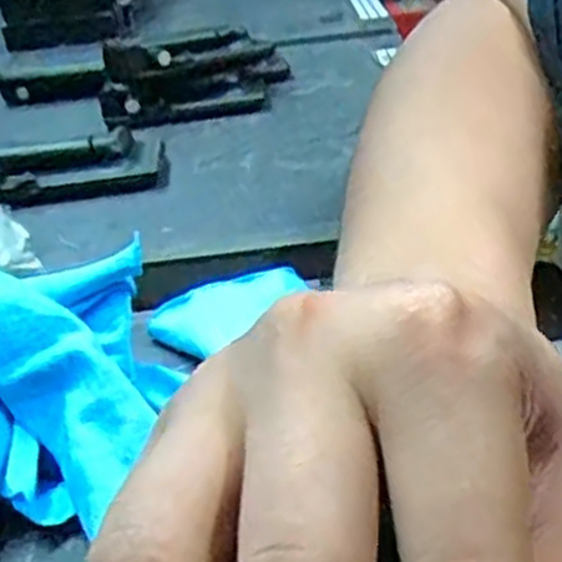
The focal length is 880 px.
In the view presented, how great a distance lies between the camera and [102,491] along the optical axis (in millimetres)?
224

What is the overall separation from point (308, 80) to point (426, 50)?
1.013ft

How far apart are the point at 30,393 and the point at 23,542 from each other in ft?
0.132

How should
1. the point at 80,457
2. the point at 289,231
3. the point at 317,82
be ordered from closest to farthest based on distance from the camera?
the point at 80,457, the point at 289,231, the point at 317,82

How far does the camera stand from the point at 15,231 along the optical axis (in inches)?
15.83

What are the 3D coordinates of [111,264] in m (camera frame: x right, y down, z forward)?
(-0.050, -0.005, 0.266)

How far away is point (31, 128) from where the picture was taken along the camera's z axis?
2.291ft

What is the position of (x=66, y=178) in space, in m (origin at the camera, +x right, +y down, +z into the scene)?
(-0.112, -0.053, 0.478)

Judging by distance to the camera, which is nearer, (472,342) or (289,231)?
(472,342)

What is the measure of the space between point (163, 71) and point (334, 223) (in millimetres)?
246

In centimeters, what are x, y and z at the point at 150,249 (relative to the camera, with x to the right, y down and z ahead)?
(-5.8, -1.3, 39.7)

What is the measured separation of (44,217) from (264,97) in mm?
205

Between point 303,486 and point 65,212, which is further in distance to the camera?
point 65,212

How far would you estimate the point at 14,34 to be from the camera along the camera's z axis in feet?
3.052

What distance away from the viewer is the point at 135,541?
0.426ft

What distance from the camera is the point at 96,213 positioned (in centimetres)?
45.6

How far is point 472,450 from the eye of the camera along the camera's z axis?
129 mm

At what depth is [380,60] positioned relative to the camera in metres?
0.716

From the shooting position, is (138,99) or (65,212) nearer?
(65,212)

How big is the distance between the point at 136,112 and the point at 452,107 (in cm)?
31.9

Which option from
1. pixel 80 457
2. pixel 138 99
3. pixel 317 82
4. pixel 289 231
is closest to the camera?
pixel 80 457

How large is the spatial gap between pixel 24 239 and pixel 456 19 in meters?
0.210

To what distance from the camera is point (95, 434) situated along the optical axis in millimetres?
235
